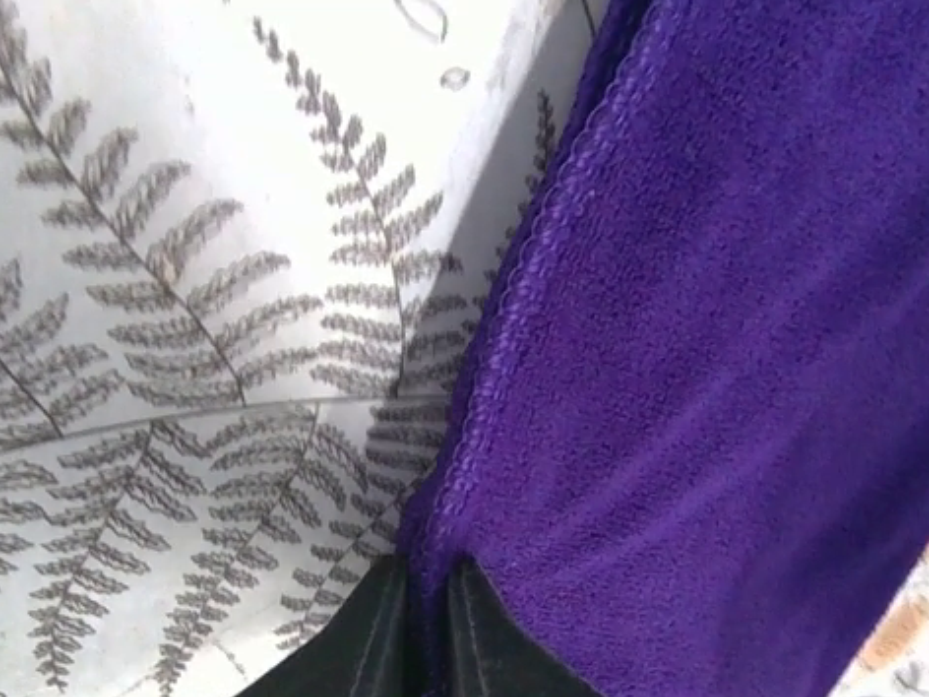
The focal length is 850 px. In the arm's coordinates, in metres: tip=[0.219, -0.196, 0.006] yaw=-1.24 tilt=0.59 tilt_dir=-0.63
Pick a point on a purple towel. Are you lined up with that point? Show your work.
Purple towel: pixel (863, 160)
Going straight down, the gripper lands at: (414, 562)
Error right in the image: about 0.088 m
Error up in the image: about 0.063 m
Image right, in the arm's axes = (cos(yaw), sin(yaw)) = (cos(-1.24), sin(-1.24)) = (0.325, -0.946)
Image up, in the arm's axes = (-sin(yaw), cos(yaw)) = (0.946, 0.325)
Move = error right * image right + error up * image up = 0.088 * (0.325, -0.946) + 0.063 * (0.946, 0.325) = (0.088, -0.063) m
Goal = tip + move = (0.219, -0.196) + (0.088, -0.063) = (0.307, -0.259) m
Length of the move = sqrt(0.088^2 + (-0.063)^2) = 0.108 m
Lined up (within 0.02 m)? 0.108 >= 0.02, so no
